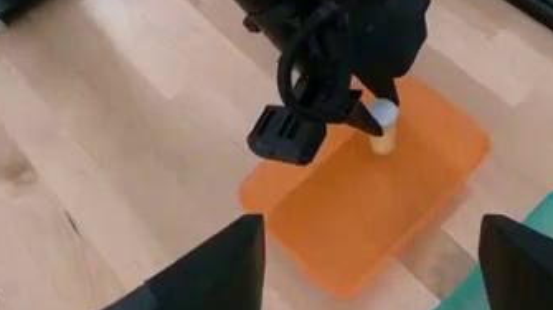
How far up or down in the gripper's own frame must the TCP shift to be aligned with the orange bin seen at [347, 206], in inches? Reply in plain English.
It's 6.6 in down in the gripper's frame.

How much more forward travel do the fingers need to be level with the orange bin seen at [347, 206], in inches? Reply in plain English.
Around 13.7 in forward.

